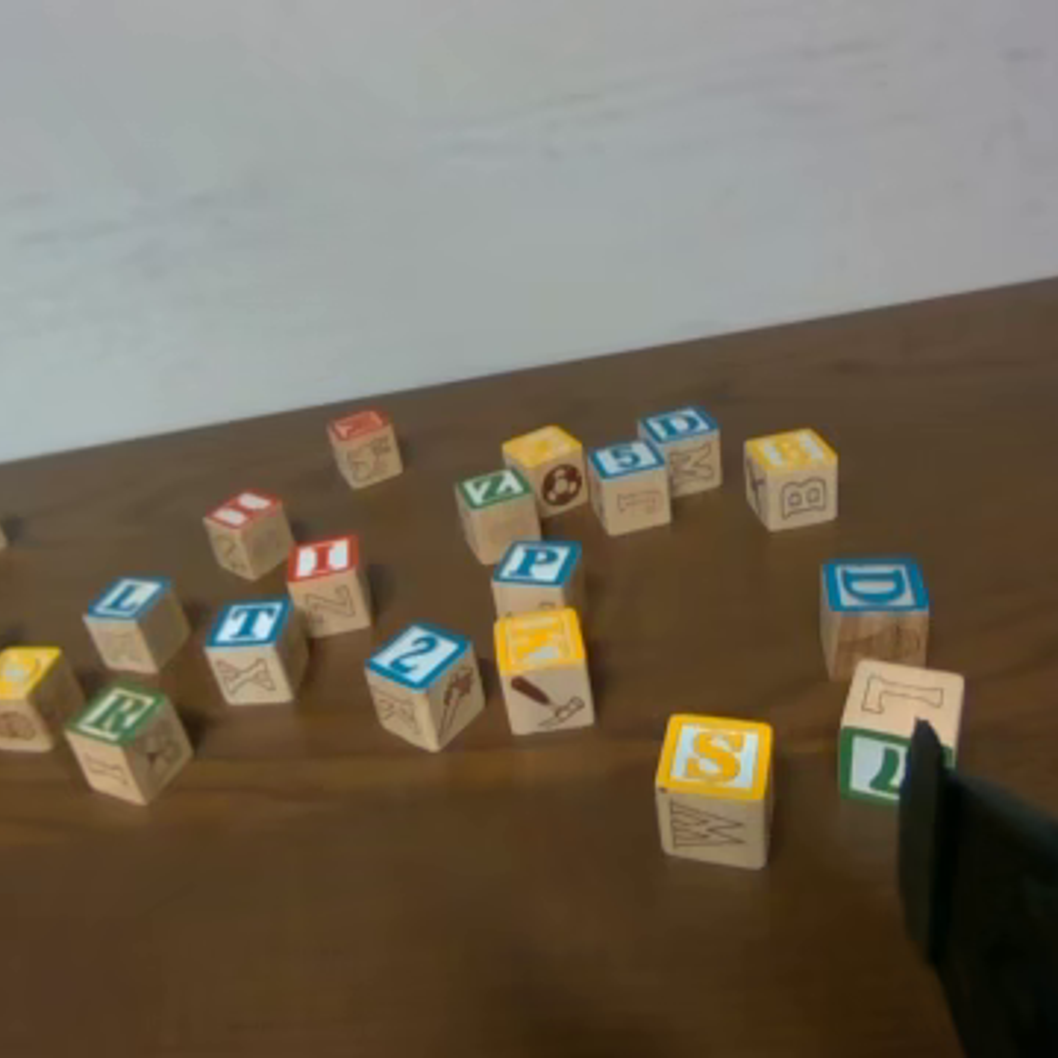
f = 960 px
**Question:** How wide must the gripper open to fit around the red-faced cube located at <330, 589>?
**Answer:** Approx. 1.2 in.

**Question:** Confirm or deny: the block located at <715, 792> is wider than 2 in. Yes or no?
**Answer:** No.

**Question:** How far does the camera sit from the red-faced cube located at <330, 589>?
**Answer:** Approx. 15.9 in.

